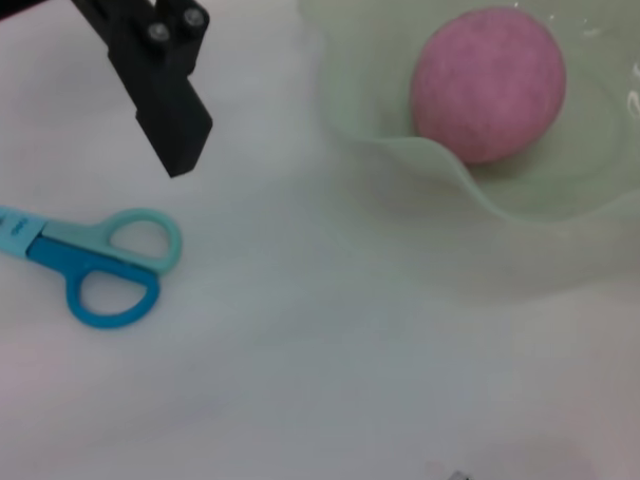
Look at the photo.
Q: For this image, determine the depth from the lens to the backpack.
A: I can't spot any backpack.
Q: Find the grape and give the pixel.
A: I can't tell, because I don't see any grape.
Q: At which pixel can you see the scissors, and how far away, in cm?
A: (89, 264), 25.3 cm
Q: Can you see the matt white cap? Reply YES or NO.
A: NO
